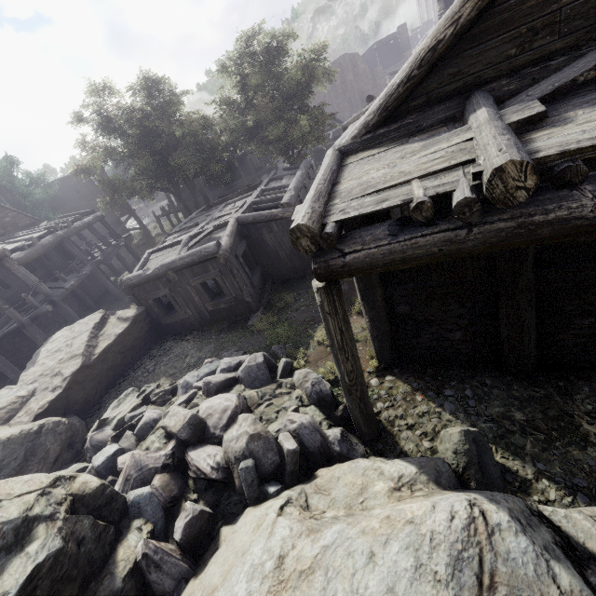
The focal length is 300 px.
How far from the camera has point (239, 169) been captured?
31250mm

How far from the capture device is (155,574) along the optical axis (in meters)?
4.20

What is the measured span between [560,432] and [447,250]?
409 centimetres

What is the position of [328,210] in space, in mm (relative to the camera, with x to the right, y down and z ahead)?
(411, -1184, 4051)

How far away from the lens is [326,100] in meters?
57.5

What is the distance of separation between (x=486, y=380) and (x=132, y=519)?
701 centimetres

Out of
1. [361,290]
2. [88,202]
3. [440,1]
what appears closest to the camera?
[361,290]

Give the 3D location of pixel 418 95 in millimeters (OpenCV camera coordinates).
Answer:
(1796, -3016, 4438)

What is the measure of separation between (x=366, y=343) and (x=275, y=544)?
207 inches

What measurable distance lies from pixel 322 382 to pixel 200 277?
6500 millimetres

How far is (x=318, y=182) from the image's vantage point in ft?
14.6

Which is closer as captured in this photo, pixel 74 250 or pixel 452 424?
pixel 452 424

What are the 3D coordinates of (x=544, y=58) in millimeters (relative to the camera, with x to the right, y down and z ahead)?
(3130, -3047, 3787)

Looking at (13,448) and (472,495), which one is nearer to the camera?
(472,495)

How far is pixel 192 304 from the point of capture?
38.7 ft

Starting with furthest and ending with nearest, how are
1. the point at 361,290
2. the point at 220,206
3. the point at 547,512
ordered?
the point at 220,206 → the point at 361,290 → the point at 547,512

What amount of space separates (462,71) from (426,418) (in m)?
5.75

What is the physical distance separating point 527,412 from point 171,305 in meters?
12.9

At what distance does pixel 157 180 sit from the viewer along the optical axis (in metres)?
24.2

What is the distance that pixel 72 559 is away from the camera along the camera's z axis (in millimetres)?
3900

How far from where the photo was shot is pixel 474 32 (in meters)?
3.82

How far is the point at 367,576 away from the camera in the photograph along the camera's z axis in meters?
2.91

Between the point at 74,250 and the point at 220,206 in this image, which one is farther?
the point at 74,250
